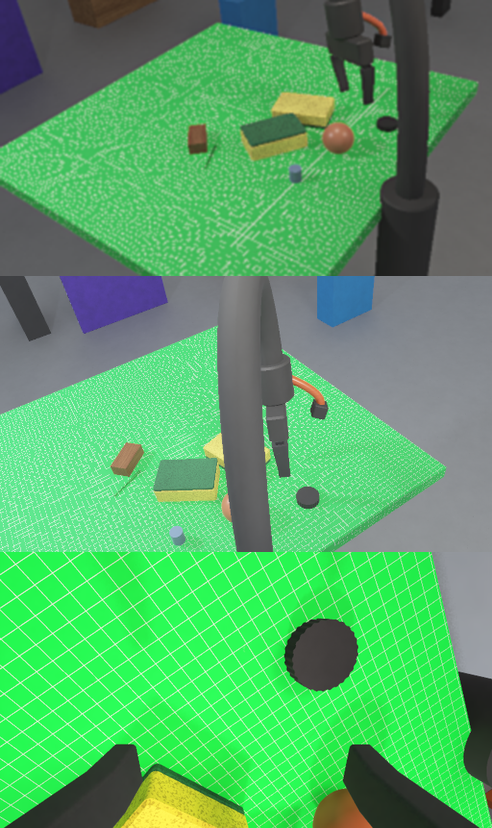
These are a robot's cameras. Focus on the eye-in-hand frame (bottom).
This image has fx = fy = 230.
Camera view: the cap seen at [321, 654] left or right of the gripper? Going by the photo, right.
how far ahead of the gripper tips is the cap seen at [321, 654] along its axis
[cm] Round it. 5 centimetres forward.
